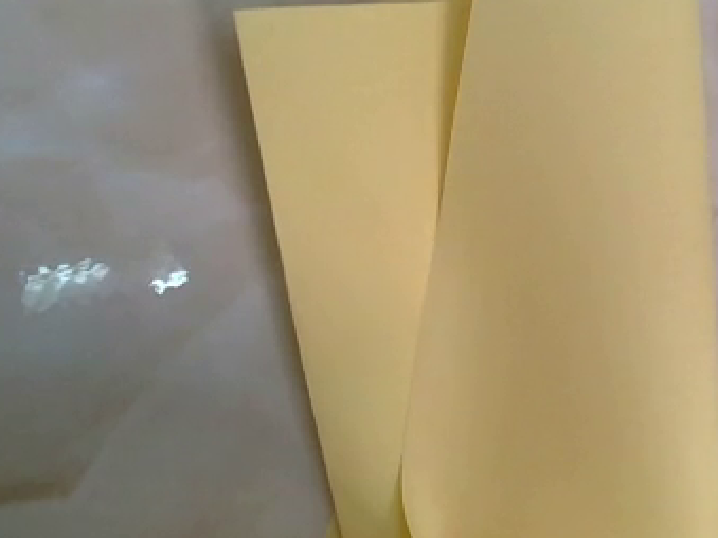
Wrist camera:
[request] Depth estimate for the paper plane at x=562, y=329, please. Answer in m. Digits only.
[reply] 0.097
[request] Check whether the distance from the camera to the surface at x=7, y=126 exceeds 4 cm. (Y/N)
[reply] Y
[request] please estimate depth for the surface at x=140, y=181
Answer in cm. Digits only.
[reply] 7.9
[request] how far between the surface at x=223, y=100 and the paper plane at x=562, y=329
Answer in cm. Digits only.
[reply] 4.6
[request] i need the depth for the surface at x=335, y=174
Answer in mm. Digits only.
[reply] 87
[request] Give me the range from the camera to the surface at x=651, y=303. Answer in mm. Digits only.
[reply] 102
